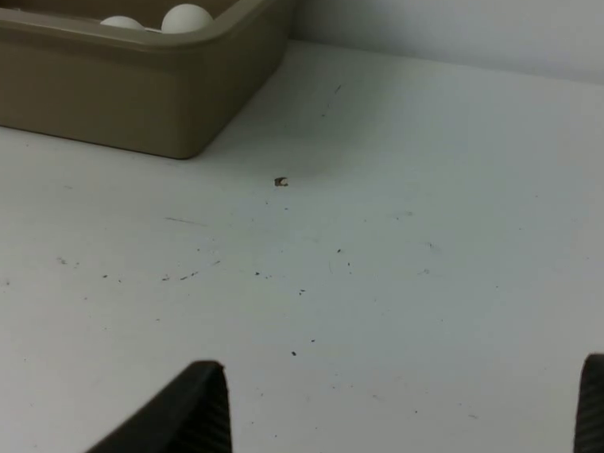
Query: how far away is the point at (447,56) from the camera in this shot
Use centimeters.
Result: About 59.1 cm.
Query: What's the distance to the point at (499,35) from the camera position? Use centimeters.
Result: The depth is 56.6 cm.
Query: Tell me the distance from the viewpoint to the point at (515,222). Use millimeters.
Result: It's 406 mm away.
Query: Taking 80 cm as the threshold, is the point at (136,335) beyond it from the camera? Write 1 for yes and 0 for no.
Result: 0
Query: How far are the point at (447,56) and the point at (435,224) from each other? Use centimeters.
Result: Best guess: 23.6 cm.
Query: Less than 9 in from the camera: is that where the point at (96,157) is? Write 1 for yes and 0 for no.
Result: 0
